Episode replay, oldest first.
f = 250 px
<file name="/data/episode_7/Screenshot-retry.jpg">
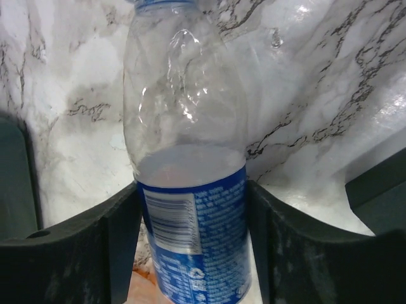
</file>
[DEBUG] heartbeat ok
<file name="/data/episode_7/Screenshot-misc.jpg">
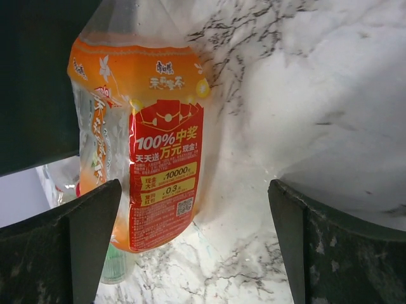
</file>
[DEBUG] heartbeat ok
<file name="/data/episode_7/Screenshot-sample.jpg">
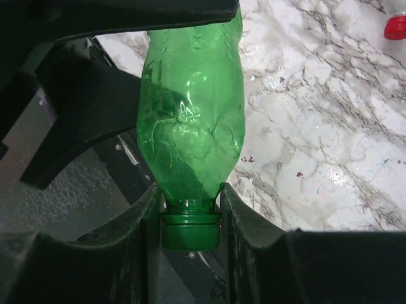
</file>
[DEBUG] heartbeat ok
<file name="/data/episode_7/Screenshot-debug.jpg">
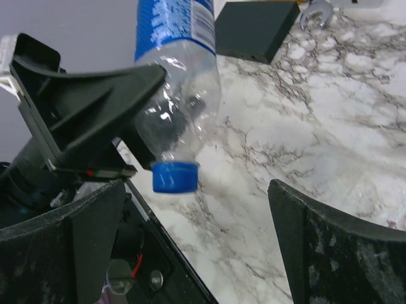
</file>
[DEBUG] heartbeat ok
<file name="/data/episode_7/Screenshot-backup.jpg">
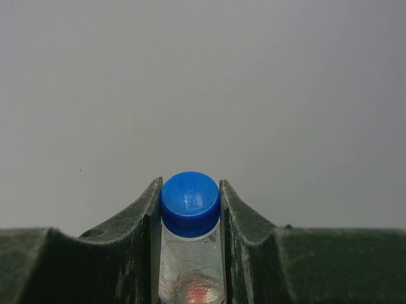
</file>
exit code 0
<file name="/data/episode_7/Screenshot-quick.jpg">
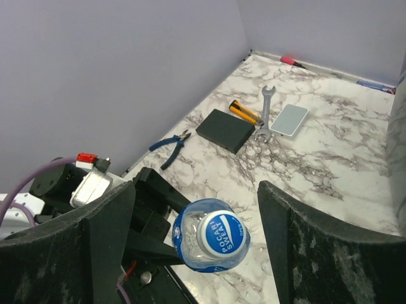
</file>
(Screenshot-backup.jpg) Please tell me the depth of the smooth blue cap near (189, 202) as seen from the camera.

The smooth blue cap near (189, 202) sits 13.2 centimetres from the camera.

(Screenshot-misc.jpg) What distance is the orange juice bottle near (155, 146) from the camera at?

From the look of it, the orange juice bottle near (155, 146) is 13.9 centimetres from the camera.

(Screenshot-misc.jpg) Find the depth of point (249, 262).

Point (249, 262) lies at roughly 18.4 centimetres from the camera.

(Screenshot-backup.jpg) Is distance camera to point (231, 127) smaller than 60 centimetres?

yes

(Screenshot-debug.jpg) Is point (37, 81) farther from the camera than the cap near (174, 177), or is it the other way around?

Of point (37, 81) and the cap near (174, 177), the one with the larger depth is point (37, 81).

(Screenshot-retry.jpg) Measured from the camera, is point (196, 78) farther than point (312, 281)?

yes

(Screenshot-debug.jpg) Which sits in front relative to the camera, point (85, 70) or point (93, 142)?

Point (85, 70) and point (93, 142) differ in depth, and the closer of them is point (93, 142).

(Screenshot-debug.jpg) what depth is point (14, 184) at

Point (14, 184) sits 19.3 centimetres from the camera.

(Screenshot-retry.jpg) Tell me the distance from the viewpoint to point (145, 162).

Relative to the camera, point (145, 162) sits at a depth of 11.3 centimetres.

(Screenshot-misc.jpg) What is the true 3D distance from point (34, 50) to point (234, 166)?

distance from point (34, 50) to point (234, 166) is roughly 16.4 centimetres

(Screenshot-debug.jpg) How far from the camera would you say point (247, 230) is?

Looking through the camera, point (247, 230) is about 33.9 centimetres away.

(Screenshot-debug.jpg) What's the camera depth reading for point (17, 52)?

Point (17, 52) is at a depth of 21.3 centimetres.

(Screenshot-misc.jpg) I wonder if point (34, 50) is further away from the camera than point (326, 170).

yes

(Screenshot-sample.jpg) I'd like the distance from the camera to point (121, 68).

Along the camera's viewing axis, point (121, 68) is 46.6 centimetres out.

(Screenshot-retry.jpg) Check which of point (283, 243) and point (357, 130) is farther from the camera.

Checking point (283, 243) against point (357, 130), the farther from the camera turns out to be point (357, 130).

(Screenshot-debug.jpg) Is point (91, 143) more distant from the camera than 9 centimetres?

yes

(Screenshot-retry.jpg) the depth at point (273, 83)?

The camera is separated from point (273, 83) by 13.0 centimetres.

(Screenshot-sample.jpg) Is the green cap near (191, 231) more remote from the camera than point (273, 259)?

yes

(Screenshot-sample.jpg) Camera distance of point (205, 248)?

The camera is separated from point (205, 248) by 11.5 centimetres.

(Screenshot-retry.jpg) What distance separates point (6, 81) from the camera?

In camera coordinates, point (6, 81) has a depth of 20.0 centimetres.

